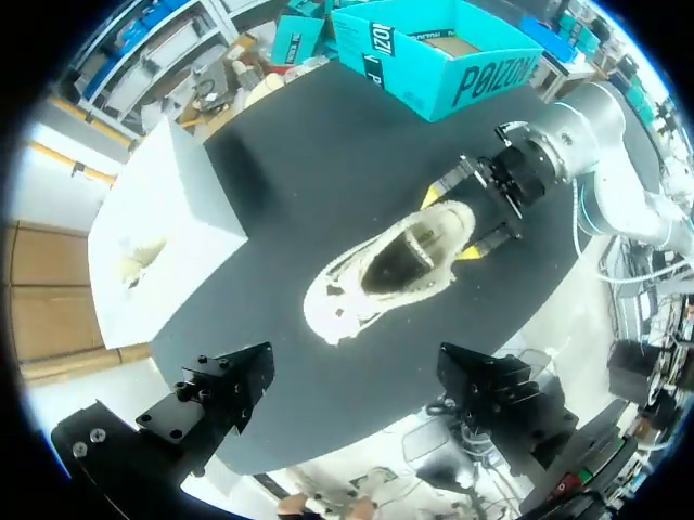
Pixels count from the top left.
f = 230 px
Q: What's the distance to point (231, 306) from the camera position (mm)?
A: 375 millimeters or so.
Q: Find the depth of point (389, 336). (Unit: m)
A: About 0.323 meters.
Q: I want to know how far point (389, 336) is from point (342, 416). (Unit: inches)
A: About 6.0 inches.
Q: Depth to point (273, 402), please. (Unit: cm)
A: It's about 32.0 centimeters away.
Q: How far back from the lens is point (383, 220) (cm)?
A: Its depth is about 37.3 centimeters.
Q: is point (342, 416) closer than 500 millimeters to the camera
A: yes
